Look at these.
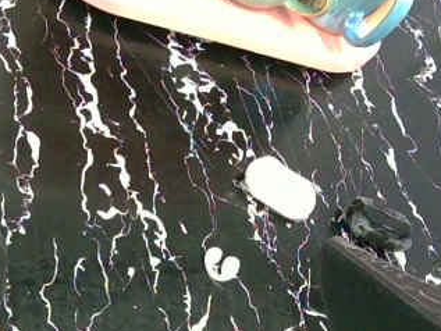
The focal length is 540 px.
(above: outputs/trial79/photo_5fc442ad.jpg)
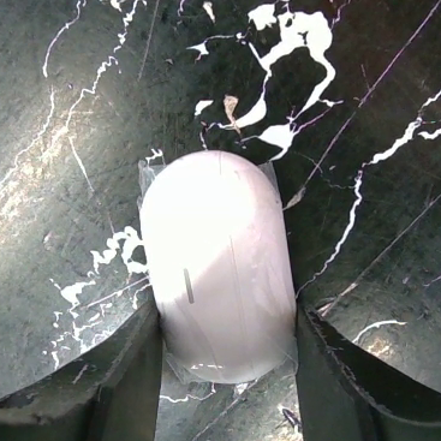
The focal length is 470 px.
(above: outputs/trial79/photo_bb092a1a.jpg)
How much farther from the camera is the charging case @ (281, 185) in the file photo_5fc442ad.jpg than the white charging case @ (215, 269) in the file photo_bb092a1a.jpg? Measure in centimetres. 33.8 cm
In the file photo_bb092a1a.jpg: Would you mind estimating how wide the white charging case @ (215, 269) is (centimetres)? 4.1 cm
